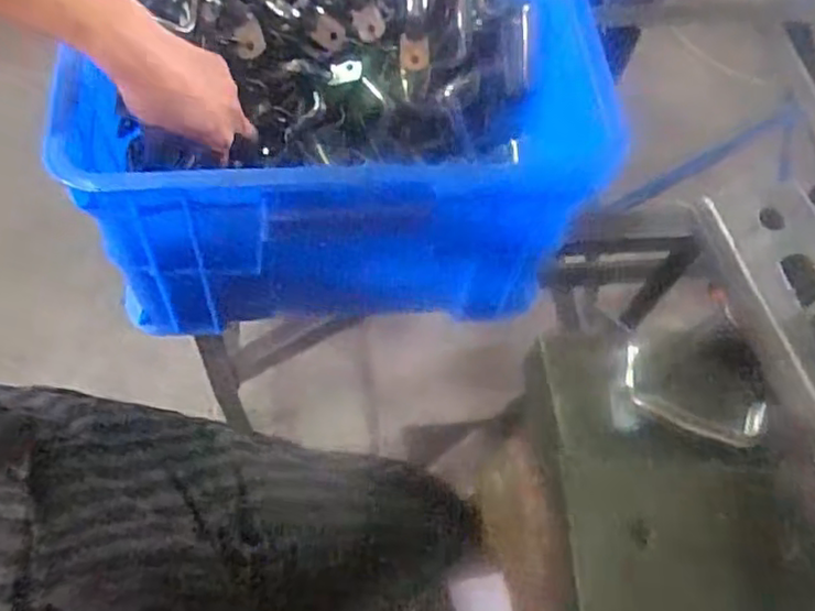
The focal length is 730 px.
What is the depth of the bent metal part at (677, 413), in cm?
37.4
